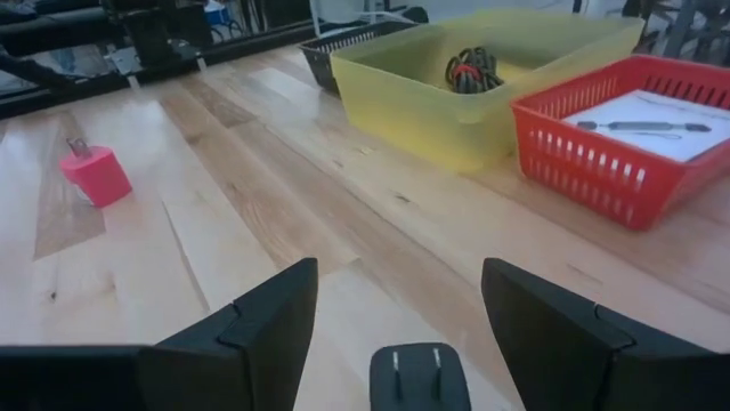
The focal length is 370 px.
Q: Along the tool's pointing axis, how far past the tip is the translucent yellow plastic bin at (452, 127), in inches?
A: 7.0
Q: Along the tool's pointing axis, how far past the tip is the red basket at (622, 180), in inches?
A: 4.2
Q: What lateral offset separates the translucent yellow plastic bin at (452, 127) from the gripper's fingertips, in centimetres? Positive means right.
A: 5.1
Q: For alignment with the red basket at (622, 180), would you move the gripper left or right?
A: right
